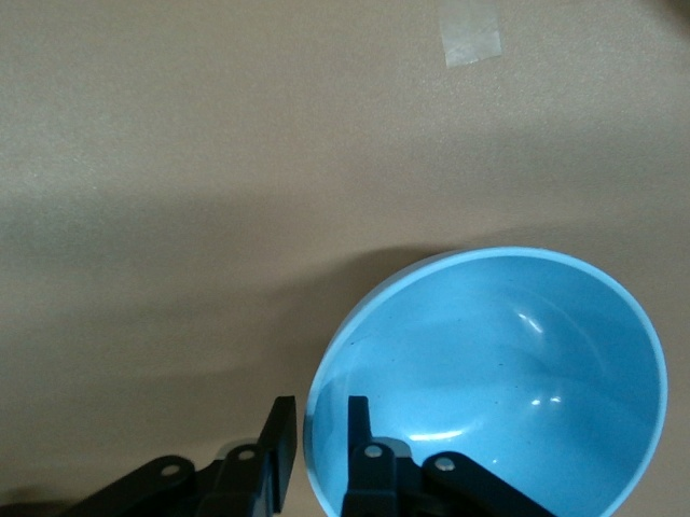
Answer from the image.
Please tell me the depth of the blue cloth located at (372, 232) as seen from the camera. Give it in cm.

I can't find the blue cloth in this picture.

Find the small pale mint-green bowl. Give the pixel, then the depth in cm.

I can't see the small pale mint-green bowl here.

